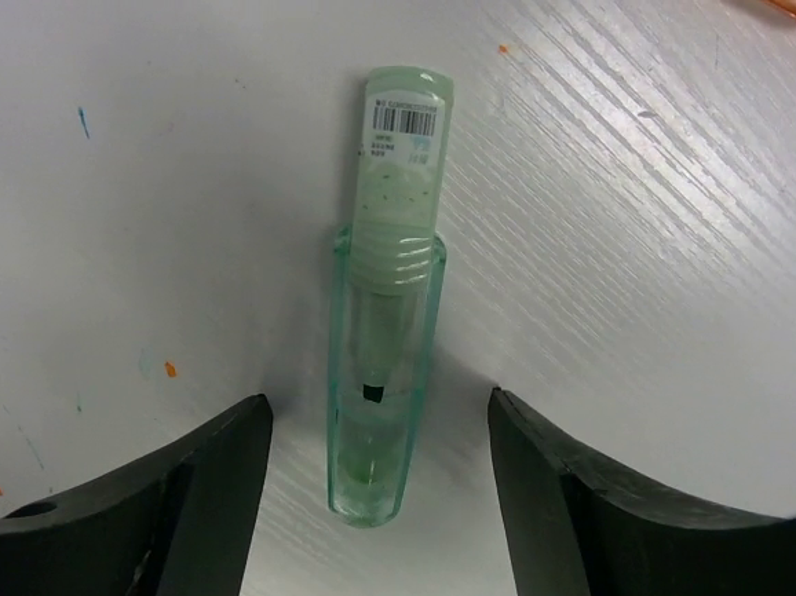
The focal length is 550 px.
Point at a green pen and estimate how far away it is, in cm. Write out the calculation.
Location: (390, 255)
Opposite edges: (373, 526), (402, 67)
Apparent size = √((402 - 373)² + (526 - 67)²) = 460 px
True size ≈ 12.1 cm
Distance = focal length · true size / apparent size = 550 · 12.1 / 460 = 14.5 cm
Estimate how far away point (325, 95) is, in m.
0.123
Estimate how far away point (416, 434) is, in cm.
15.2
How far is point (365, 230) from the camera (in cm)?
13.0
